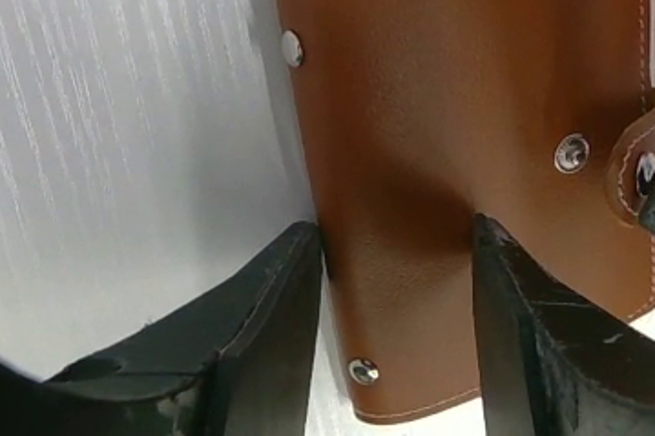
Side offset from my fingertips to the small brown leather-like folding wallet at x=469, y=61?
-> 1.5 centimetres right.
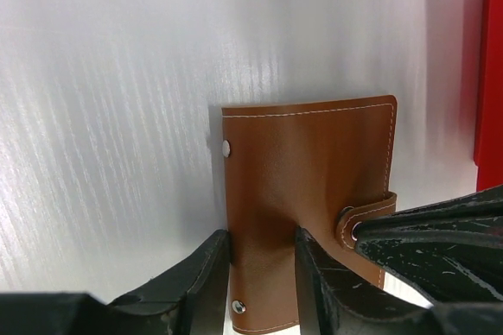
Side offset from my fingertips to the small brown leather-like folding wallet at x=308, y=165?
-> 2.0 centimetres right.
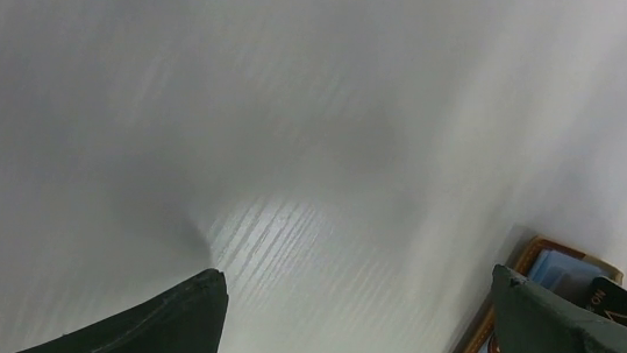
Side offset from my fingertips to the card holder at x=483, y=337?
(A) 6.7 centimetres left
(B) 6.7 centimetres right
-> B
